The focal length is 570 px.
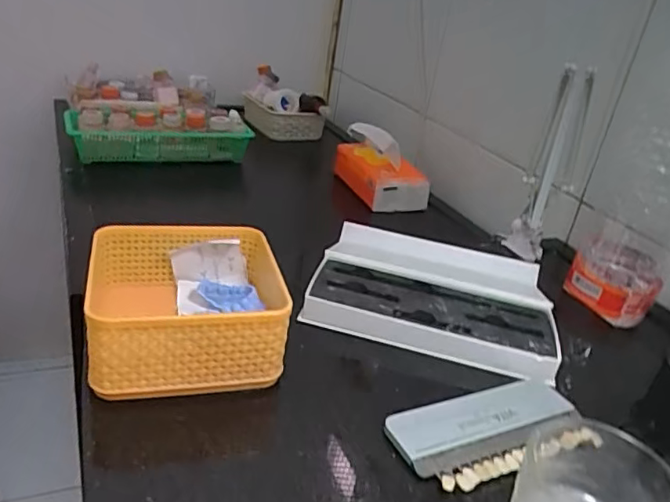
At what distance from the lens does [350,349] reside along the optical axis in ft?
1.574

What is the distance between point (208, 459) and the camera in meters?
0.404

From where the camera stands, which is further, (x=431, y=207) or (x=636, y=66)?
(x=431, y=207)

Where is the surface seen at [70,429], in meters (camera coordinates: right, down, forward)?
(-0.680, 0.460, 1.464)

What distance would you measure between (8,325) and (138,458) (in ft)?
4.167

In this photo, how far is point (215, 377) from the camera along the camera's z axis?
381 mm

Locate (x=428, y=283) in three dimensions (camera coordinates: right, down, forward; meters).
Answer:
(0.088, 0.030, 0.533)

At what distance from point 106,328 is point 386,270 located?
274 millimetres

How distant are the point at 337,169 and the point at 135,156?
0.343 m

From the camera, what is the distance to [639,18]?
0.604 meters

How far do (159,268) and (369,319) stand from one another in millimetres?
177

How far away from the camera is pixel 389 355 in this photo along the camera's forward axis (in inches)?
18.63

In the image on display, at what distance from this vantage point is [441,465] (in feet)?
1.166

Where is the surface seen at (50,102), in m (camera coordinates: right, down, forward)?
(-0.608, -0.316, 1.215)

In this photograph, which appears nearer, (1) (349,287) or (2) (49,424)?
(1) (349,287)

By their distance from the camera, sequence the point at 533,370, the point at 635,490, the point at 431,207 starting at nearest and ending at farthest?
the point at 635,490, the point at 533,370, the point at 431,207

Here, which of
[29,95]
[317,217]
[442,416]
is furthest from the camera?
[29,95]

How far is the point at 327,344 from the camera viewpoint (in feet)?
1.585

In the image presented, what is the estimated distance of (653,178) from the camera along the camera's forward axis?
1.712 ft

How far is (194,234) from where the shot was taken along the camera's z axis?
459 mm

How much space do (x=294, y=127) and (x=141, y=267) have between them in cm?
73.1

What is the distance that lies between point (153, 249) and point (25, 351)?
47.86 inches

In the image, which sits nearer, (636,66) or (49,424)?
(636,66)
